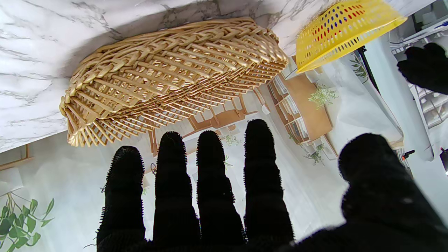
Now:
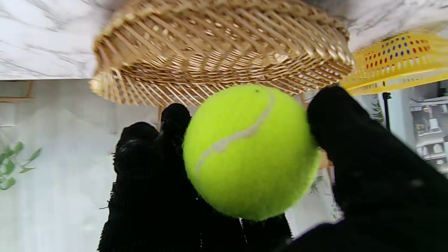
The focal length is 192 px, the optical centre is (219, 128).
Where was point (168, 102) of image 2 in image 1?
[146, 128]
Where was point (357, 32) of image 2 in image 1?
[291, 18]
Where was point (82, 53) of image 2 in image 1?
[58, 112]
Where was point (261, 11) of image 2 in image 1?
[183, 46]
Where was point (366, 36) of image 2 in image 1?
[301, 18]
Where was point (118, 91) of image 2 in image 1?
[98, 136]
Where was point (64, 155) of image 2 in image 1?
[76, 199]
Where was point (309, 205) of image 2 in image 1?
[316, 175]
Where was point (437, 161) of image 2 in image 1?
[433, 95]
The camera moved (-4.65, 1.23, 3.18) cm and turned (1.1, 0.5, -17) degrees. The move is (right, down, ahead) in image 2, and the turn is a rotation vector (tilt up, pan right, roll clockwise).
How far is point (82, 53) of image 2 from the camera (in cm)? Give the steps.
Match in image 1: (58, 112)
Lens distortion: small
With the camera's turn undone = (58, 112) rotated by (-1.1, -0.5, 17) degrees = (67, 69)
Parallax in y = 69 - 53 = 16 px
Pixels from centre = 69 - 128 = -59 px
Depth = (focal length * move down - pixels from centre * move ahead) / parallax = (192 * 1.23 - (-59) * 3.18) / 16 = (236.16 - (-187.62)) / 16 = 423.78 / 16 = 26.5 cm
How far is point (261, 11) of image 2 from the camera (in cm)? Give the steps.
Match in image 1: (183, 46)
Lens distortion: small
With the camera's turn undone = (183, 46) rotated by (-1.1, -0.5, 17) degrees = (206, 43)
Parallax in x = 206 - 261 = -55 px
Pixels from centre = 206 - 219 = -13 px
Depth = (focal length * move right - pixels from centre * move ahead) / parallax = (192 * (-4.65) - (-13) * 3.18) / (-55) = (-892.8 - (-41.34)) / (-55) = -851.46 / (-55) = 15.5 cm
